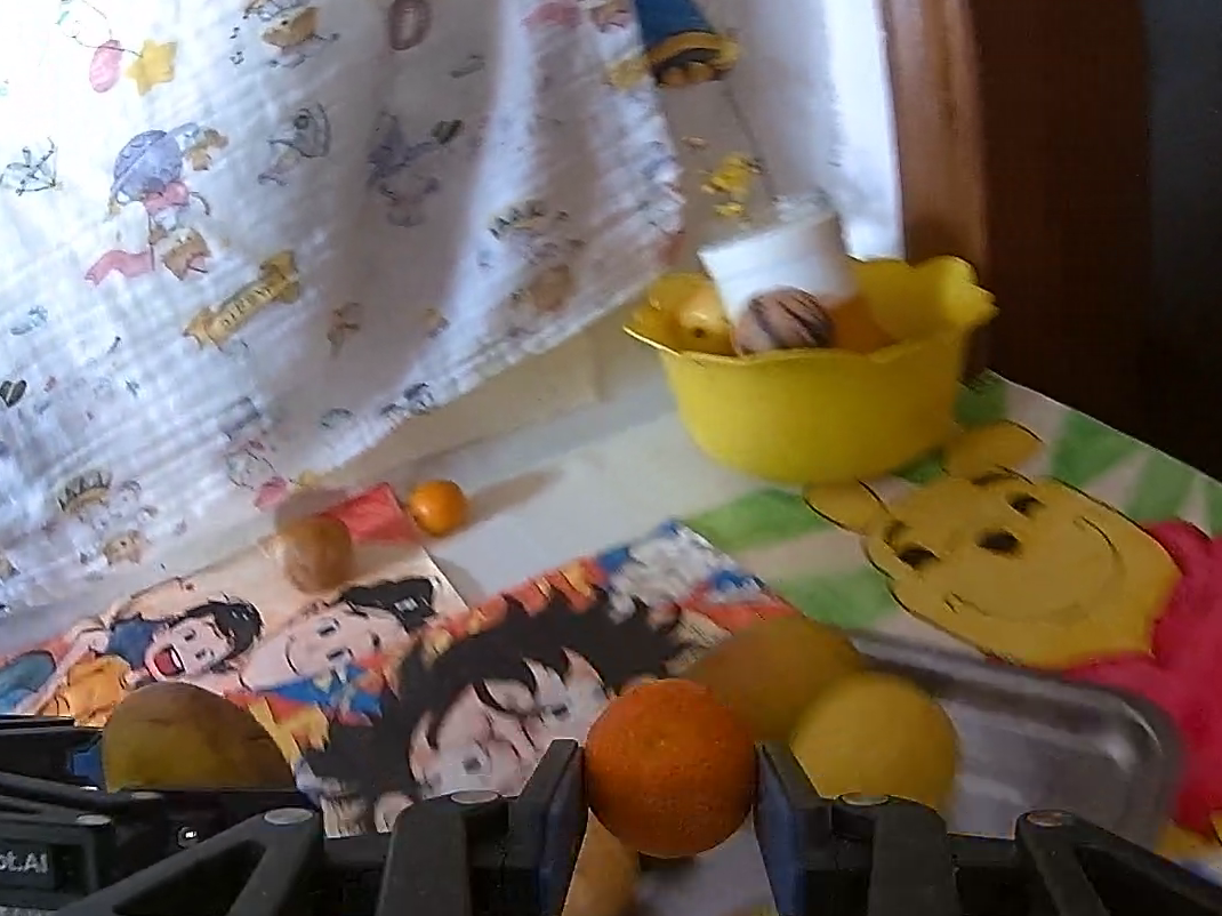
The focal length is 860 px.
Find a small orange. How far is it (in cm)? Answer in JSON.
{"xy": [669, 758], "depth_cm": 13.5}
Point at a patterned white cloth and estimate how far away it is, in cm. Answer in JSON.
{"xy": [187, 125], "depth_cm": 35.1}
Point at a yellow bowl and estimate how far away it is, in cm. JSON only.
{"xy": [796, 412], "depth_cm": 43.4}
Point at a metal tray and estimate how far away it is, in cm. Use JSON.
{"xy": [1094, 753], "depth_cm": 27.7}
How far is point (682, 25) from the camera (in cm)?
49.4
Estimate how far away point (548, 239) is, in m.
0.493
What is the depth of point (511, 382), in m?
0.552
